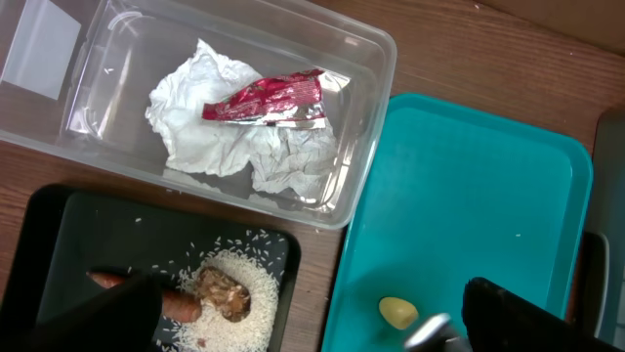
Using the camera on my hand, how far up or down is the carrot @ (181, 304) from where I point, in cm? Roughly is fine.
down by 20 centimetres
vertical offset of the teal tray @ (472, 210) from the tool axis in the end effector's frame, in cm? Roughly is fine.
down by 14 centimetres
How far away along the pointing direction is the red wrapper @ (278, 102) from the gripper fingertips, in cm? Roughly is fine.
25 centimetres
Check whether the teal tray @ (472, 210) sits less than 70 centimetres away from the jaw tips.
yes
